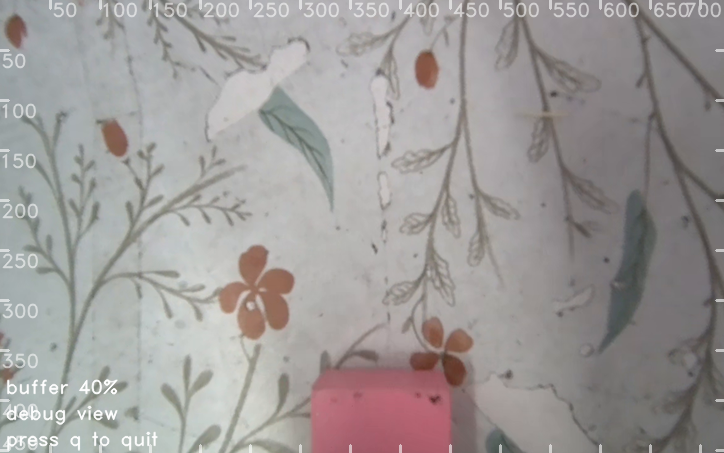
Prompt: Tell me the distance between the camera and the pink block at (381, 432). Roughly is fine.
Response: Close to 80 mm.

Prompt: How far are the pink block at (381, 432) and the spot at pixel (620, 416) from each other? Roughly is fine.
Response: Roughly 57 mm in a straight line.

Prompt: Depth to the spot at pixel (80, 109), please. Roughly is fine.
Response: About 110 mm from the camera.

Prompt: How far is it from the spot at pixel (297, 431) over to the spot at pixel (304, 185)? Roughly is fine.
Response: Looks like 56 mm.

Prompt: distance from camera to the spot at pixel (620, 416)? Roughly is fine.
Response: Somewhere near 90 mm.

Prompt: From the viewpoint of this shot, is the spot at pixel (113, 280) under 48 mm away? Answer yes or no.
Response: No

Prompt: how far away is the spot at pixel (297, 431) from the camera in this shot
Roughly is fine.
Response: Maybe 98 mm.

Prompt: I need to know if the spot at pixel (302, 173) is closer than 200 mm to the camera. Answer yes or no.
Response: Yes

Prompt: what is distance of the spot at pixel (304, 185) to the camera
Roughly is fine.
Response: I'd estimate 102 mm.

